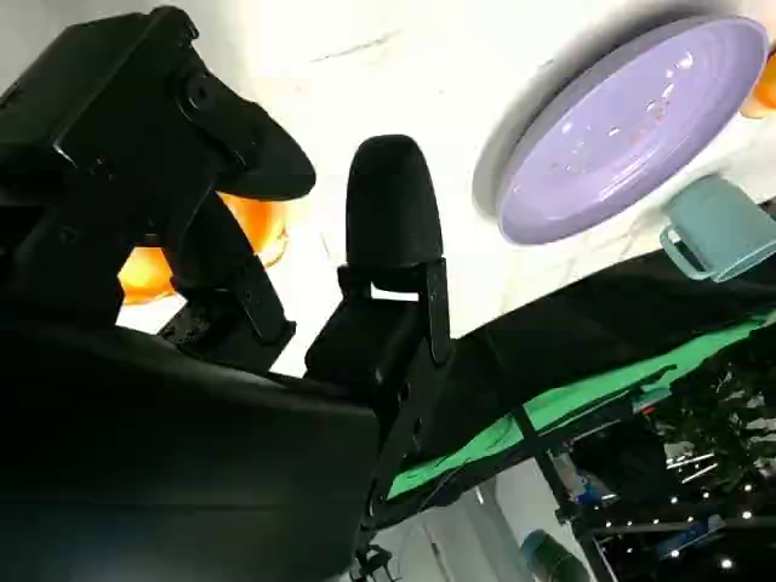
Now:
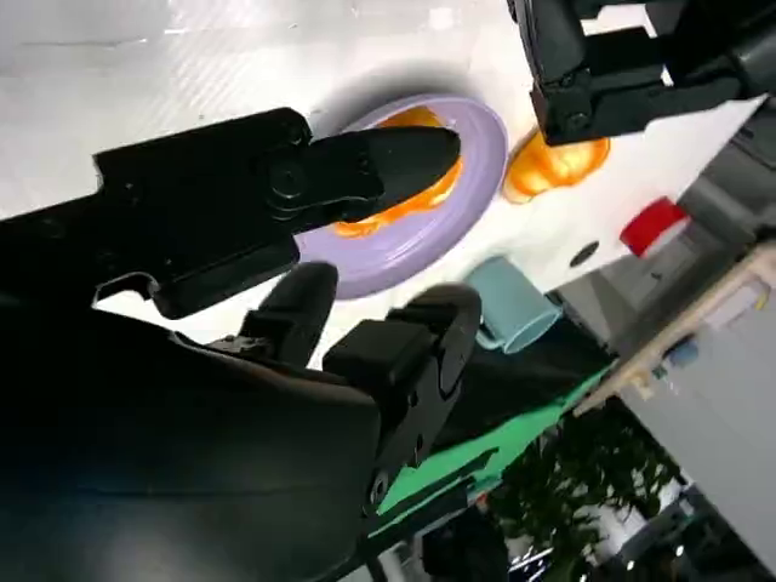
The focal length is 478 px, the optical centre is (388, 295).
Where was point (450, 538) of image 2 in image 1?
[605, 440]
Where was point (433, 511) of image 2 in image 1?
[596, 418]
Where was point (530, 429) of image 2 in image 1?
[714, 346]
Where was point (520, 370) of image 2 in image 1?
[715, 286]
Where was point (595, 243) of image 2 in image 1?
out of view
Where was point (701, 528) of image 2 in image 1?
out of view
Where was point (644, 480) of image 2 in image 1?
out of view
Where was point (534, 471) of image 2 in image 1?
[700, 378]
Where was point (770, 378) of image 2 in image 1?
out of view
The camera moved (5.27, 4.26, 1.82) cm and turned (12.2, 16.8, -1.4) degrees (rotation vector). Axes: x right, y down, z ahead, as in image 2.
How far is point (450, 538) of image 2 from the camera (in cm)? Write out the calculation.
In image 1: (605, 440)
Lens distortion: small
With the camera's turn undone = (605, 440) rotated by (-12.2, -16.8, 1.4) degrees = (458, 546)
Parallax in x = 458 − 450 = 8 px, too small to triangulate
Estimated depth ≈ 276.2 cm
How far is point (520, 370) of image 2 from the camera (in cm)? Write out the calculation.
In image 1: (715, 286)
Lens distortion: small
With the camera's turn undone = (715, 286) rotated by (-12.2, -16.8, 1.4) degrees = (542, 389)
Parallax in x = 542 − 520 = 22 px
Pixels from centre = 542 − 388 = 154 px
Depth = (focal length × move right − pixels from centre × move ahead) ÷ parallax = (478 × 5.27 − 154 × 1.82) ÷ 22 = (2519.06 − 280.28) ÷ 22 = 2238.78 ÷ 22 = 101.8 cm
